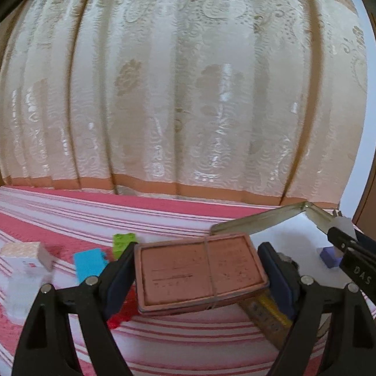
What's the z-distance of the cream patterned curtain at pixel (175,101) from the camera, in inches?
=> 12.8 in from the camera.
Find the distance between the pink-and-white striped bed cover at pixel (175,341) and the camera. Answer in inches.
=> 4.9 in or so.
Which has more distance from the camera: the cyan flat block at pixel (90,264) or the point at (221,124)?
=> Looks like the point at (221,124).
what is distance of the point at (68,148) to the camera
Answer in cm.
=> About 33.5 cm from the camera.
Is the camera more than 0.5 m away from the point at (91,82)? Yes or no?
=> no
